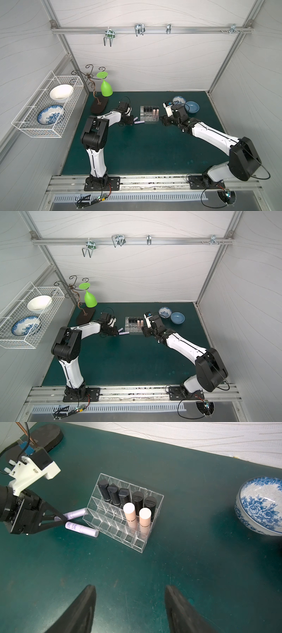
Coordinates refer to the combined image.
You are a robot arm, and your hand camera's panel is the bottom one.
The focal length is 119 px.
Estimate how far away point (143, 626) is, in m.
0.21
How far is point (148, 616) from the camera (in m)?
0.21
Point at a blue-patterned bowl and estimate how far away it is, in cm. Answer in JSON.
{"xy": [266, 506], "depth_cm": 25.2}
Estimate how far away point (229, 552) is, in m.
0.24
